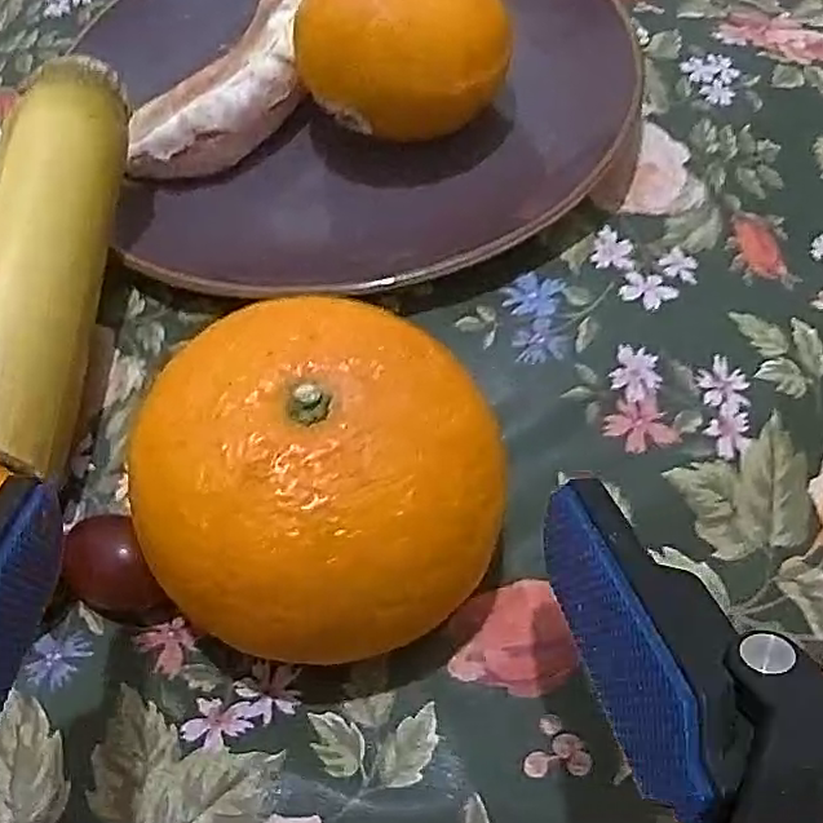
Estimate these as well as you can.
The estimated width of the dimpled round orange is 6.3 cm.
The depth of the plate is 21.2 cm.
Along the camera's viewing axis, the dimpled round orange is 11.5 cm out.
